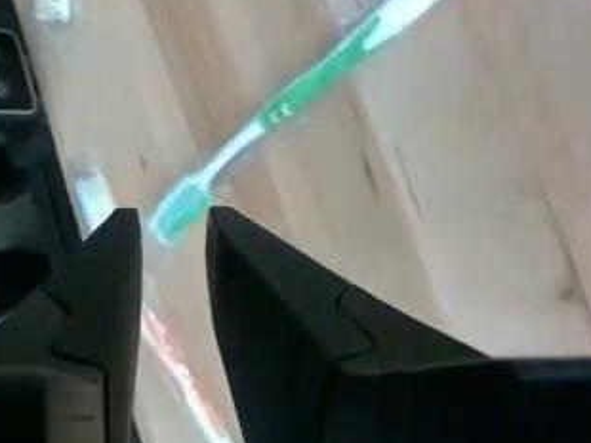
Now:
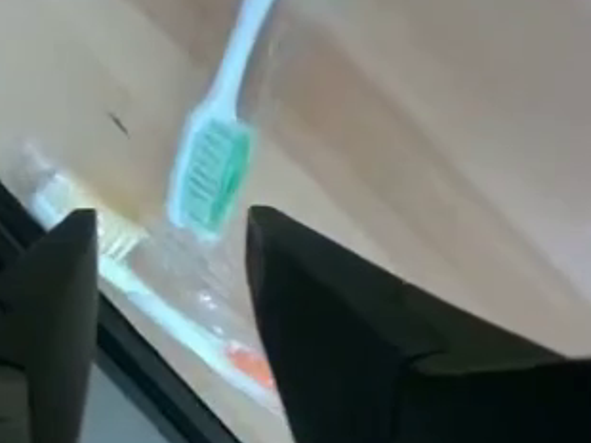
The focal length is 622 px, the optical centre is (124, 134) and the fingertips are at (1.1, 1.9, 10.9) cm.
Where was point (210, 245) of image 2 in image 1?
[161, 248]
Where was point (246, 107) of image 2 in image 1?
[213, 185]
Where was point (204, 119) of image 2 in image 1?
[190, 182]
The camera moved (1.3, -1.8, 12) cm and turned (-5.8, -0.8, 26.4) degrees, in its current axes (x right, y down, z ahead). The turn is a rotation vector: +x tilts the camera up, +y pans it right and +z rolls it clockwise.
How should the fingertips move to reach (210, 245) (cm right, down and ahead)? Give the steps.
Same point in image 1: (161, 248)
Lens distortion: small
With the camera's turn undone = (161, 248) rotated by (5.8, 0.8, -26.4) degrees = (201, 156)
Parallax in y = 156 - 245 = -89 px
Pixels from centre = 156 - 134 = 22 px
Depth = (focal length × move down - pixels from centre × move ahead) / parallax = (622 × (-1.8) - 22 × 12) / (-89) = (-1119.6 - 264) / (-89) = -1383.6 / (-89) = 15.5 cm
Right of the camera = (x - centre x) × depth / focal length = (210 - 124) × 15.5 / 622 = 2.1 cm
Down from the camera = (y - centre y) × depth / focal length = (245 - 134) × 15.5 / 622 = 2.8 cm
Offset = (right, down, depth) - fingertips = (2.1, 2.8, 15.5) - (1.1, 1.9, 10.9) = (1.0, 0.9, 4.6) cm
If I closed now, would that point be between the fingertips? no
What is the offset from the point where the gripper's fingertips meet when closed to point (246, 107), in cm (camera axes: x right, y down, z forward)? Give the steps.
Same point in image 1: (213, 185)
Lens distortion: small
With the camera's turn undone = (213, 185) rotated by (5.8, 0.8, -26.4) degrees = (221, 77)
Parallax in y = 77 - 107 = -30 px
Pixels from centre = 77 - 134 = -57 px
Depth = (focal length × move down - pixels from centre × move ahead) / parallax = (622 × (-1.8) - (-57) × 12) / (-30) = (-1119.6 - (-684)) / (-30) = -435.6 / (-30) = 14.5 cm
Right of the camera = (x - centre x) × depth / focal length = (246 - 124) × 14.5 / 622 = 2.8 cm
Down from the camera = (y - centre y) × depth / focal length = (107 - 134) × 14.5 / 622 = -0.6 cm
Offset = (right, down, depth) - fingertips = (2.8, -0.6, 14.5) - (1.1, 1.9, 10.9) = (1.7, -2.5, 3.6) cm
If I closed now, would that point be between the fingertips? no
